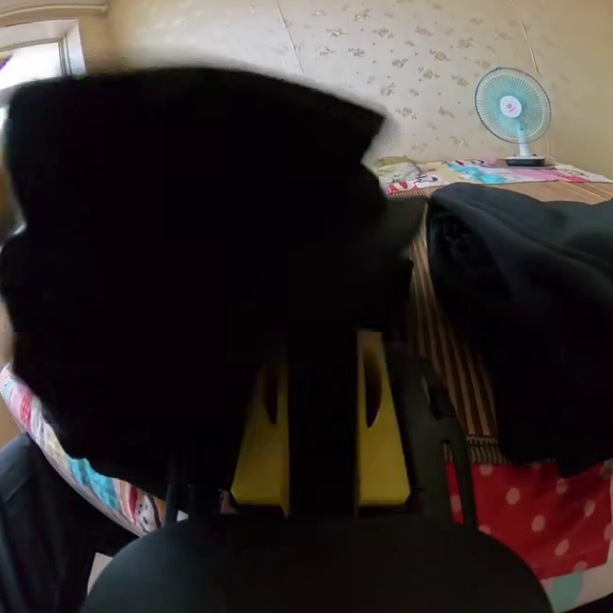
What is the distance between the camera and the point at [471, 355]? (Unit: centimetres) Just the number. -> 16.6
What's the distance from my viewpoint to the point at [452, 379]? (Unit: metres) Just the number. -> 0.156
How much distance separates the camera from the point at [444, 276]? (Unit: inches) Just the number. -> 9.1
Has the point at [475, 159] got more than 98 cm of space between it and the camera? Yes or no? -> Yes.
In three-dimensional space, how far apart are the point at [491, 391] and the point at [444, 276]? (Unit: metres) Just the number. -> 0.127
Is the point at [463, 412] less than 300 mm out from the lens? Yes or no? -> Yes.
